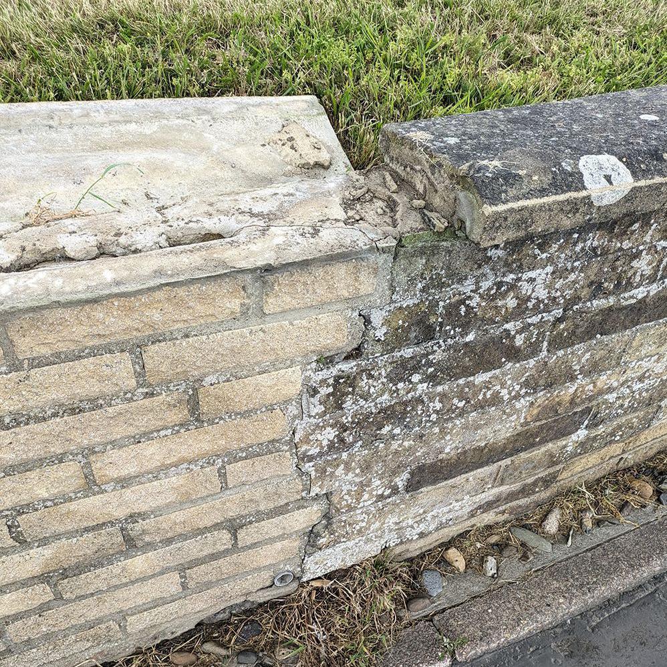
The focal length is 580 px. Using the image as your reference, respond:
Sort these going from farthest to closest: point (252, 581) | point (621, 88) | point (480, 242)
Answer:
point (621, 88) > point (252, 581) > point (480, 242)

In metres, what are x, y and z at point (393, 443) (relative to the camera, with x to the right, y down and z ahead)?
(0.19, 0.34, 1.81)

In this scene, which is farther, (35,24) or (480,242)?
(35,24)

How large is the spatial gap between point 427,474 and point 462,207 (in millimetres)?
1013

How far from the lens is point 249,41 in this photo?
2.16 m

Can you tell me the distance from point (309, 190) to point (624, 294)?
1046mm

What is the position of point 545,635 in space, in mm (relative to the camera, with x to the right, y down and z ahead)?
(800, 1137, 2180)

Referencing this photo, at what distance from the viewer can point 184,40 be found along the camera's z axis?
2123 millimetres

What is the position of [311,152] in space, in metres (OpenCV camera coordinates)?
(-0.07, -0.53, 1.69)

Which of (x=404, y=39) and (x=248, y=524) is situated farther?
(x=404, y=39)

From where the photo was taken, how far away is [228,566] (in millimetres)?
1885

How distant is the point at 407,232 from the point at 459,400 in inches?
26.4

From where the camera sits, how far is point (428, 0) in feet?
8.25

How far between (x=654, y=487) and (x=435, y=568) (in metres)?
1.19

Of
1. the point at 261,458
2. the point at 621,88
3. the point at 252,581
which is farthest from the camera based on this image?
the point at 621,88

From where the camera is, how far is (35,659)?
1787mm

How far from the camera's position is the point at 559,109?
67.1 inches

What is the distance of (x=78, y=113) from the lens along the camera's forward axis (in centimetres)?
171

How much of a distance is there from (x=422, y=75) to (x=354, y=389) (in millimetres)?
1247

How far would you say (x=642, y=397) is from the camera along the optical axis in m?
2.35

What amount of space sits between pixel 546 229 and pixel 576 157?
0.70 feet

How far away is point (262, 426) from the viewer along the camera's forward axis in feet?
5.12
